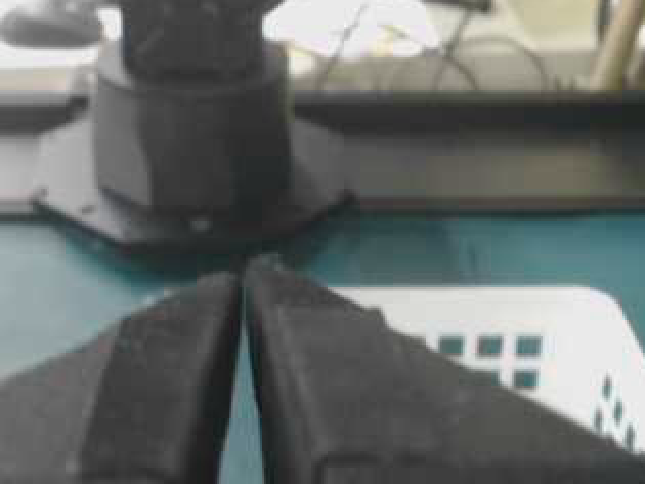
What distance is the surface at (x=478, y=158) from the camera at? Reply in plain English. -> The surface at (x=478, y=158) lies at roughly 34.9 inches from the camera.
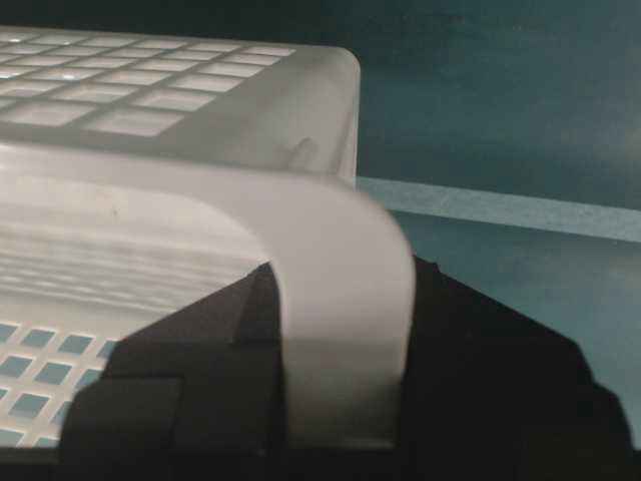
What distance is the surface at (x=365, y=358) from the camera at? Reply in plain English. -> The surface at (x=365, y=358) lies at roughly 3.7 inches from the camera.
